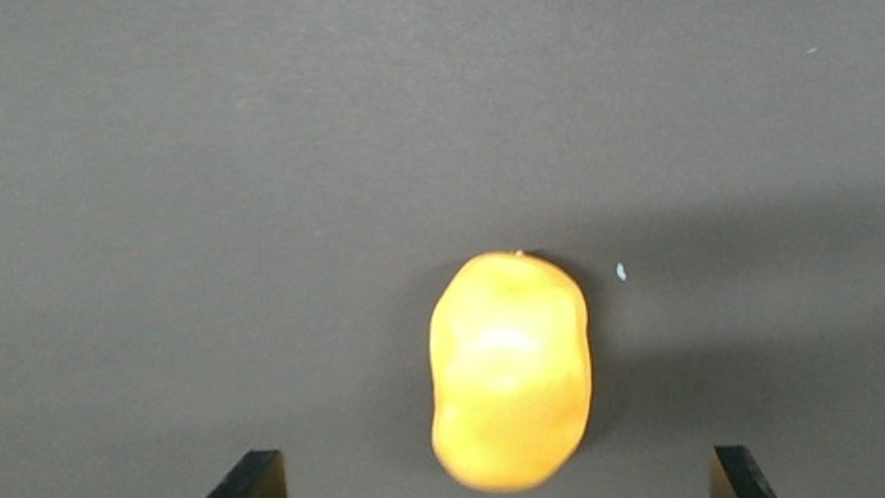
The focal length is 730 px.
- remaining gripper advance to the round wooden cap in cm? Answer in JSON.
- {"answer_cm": null}
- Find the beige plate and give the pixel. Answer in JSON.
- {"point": null}
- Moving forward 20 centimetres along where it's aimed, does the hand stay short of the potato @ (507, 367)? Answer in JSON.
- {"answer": false}
